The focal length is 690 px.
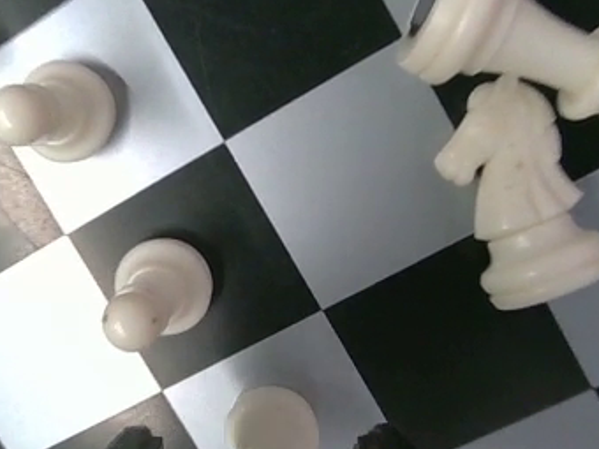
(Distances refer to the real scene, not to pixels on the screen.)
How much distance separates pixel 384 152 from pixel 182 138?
3.2cm

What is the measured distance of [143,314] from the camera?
9.2 centimetres

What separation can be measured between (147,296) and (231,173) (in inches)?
1.02

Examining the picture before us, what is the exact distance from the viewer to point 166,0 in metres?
0.10

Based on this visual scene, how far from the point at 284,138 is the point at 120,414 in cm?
5.6

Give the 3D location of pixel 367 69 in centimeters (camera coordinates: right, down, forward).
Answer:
(1.0, -2.3, 10.5)

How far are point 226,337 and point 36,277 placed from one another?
0.113 ft

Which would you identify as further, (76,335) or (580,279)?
(76,335)

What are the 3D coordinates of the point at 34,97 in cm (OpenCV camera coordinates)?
(-3.5, -1.7, 8.8)

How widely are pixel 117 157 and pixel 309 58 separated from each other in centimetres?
3.5

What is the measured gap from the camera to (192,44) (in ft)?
0.35

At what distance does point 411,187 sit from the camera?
108mm

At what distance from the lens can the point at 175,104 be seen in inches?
4.26

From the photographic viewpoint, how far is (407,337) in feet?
0.37

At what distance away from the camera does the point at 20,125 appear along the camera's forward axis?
3.42 inches

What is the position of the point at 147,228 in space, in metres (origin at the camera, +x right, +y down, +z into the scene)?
(-0.025, 0.001, 0.112)

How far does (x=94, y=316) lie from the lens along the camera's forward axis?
0.382 ft

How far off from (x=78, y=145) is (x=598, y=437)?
0.10 meters

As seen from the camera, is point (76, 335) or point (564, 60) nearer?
point (564, 60)

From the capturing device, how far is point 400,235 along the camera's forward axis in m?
0.11
